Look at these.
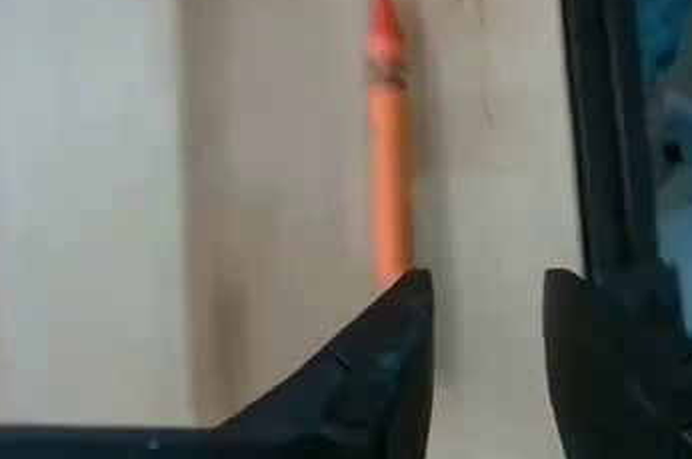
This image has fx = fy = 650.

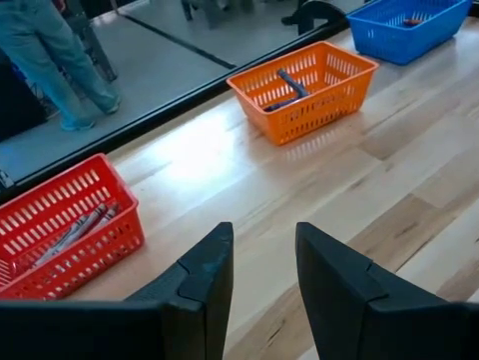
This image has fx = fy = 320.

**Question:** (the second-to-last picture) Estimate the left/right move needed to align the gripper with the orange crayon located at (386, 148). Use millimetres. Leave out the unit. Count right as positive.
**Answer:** -21

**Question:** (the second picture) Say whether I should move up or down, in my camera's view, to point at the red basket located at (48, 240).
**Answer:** down

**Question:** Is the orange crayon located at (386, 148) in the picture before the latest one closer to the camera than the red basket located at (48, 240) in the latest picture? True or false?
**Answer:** True

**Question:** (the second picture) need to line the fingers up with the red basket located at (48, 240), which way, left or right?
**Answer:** left

